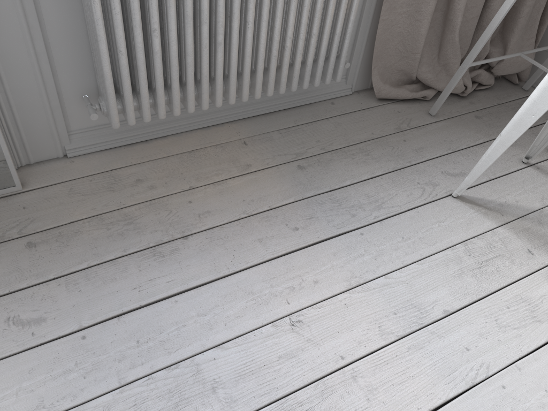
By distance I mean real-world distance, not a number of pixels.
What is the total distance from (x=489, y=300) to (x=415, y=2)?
105 cm

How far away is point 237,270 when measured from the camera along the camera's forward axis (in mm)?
1277

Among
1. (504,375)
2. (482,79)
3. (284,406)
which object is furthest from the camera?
(482,79)

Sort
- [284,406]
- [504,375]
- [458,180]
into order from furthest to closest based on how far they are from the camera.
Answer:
[458,180] > [504,375] > [284,406]

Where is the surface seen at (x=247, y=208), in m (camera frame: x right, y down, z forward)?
(-0.08, 0.01, 1.44)

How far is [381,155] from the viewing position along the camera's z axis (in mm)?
1692

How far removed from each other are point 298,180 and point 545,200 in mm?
847

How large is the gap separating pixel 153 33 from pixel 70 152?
0.50 meters

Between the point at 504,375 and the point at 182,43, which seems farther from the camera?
the point at 182,43

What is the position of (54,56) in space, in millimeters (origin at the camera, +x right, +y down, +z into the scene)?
(-610, -410, 1320)

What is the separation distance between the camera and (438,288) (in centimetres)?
130

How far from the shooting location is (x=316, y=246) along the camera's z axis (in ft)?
4.47

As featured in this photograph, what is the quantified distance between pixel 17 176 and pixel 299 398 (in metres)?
1.00

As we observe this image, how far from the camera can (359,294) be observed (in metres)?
1.27

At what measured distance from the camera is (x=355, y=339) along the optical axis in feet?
3.83

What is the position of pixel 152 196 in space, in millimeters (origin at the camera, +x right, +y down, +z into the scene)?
(-366, -22, 1435)

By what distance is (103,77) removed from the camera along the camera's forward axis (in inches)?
50.9

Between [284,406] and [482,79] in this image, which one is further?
[482,79]

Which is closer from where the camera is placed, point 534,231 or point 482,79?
point 534,231

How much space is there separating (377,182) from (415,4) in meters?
0.67

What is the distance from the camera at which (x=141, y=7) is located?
4.25 feet

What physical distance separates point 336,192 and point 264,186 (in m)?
0.24

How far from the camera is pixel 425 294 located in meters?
1.29
